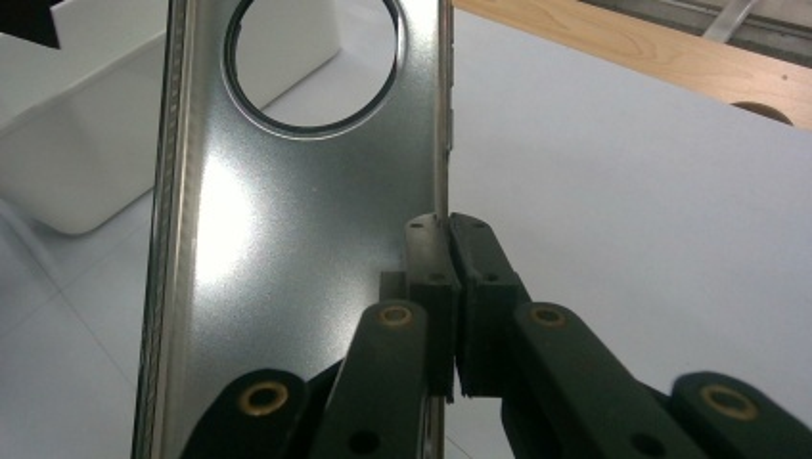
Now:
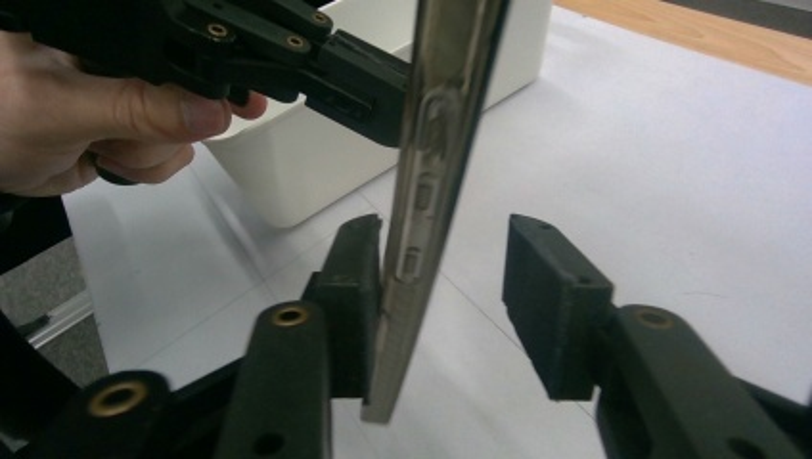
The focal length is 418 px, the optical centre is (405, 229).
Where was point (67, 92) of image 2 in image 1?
out of view
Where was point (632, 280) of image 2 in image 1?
hidden
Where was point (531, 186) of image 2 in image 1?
hidden
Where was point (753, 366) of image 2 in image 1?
hidden
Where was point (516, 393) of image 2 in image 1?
hidden
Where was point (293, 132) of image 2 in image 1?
[45, 137]
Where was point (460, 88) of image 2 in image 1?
moved
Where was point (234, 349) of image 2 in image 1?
[27, 367]
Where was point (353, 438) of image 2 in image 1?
hidden
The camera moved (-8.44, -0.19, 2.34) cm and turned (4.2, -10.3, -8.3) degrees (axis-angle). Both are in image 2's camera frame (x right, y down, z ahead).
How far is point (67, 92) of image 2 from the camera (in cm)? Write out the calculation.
In image 1: out of view, so can't triangulate
Estimated depth ≈ 13.9 cm
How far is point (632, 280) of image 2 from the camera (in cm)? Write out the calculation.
In image 1: hidden, so can't triangulate
Estimated depth ≈ 23.8 cm
